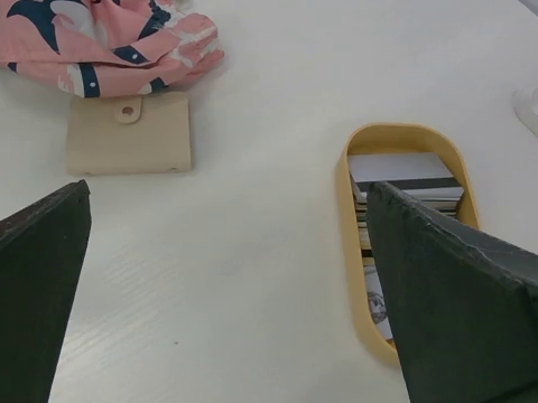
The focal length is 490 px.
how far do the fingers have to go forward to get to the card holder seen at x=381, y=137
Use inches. 7.2 inches.
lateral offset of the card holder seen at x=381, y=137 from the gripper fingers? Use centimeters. Right 13.1 centimeters.
